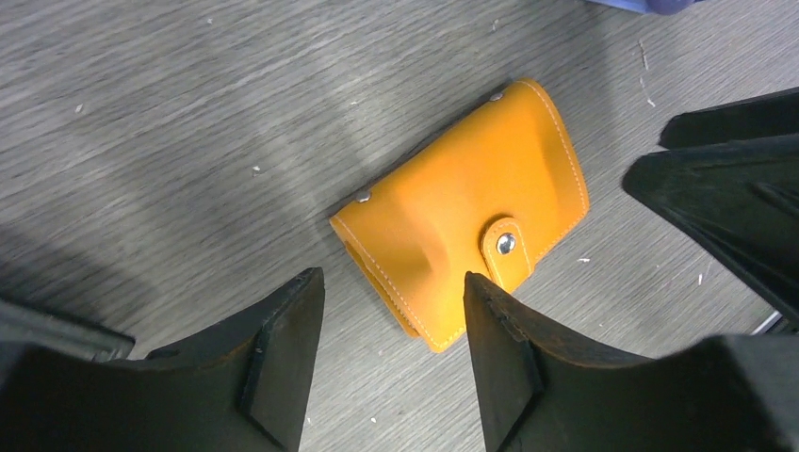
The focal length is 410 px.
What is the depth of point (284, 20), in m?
0.141
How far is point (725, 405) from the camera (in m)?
0.034
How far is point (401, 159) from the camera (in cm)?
17.1
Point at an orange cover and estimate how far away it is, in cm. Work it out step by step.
Pixel: (492, 184)
Endpoints: (377, 290), (571, 147)
Size in the image = sqrt((571 - 377)^2 + (290 - 147)^2) = 241 px
Physical size: about 10.6 cm
Distance from the camera = focal length * physical size / size in the image = 410 * 10.6 / 241 = 18.0 cm
